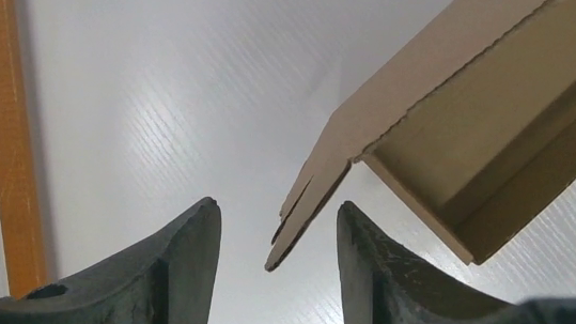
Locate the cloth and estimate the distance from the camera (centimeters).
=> cloth not visible
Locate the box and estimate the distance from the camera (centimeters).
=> [528, 75], 25 centimetres
